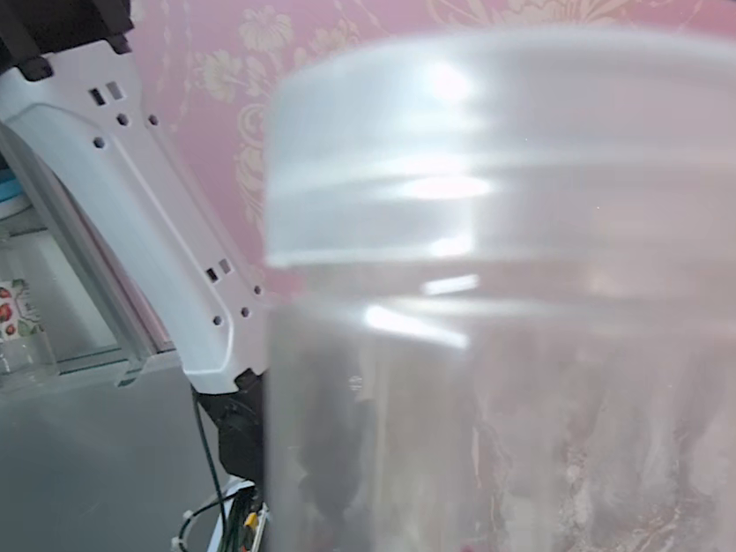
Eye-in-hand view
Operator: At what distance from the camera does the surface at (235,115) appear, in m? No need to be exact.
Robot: Maybe 0.72 m.
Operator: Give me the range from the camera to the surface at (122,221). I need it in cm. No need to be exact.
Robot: The camera is 40 cm from the surface at (122,221).
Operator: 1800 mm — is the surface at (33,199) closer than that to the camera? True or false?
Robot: True.
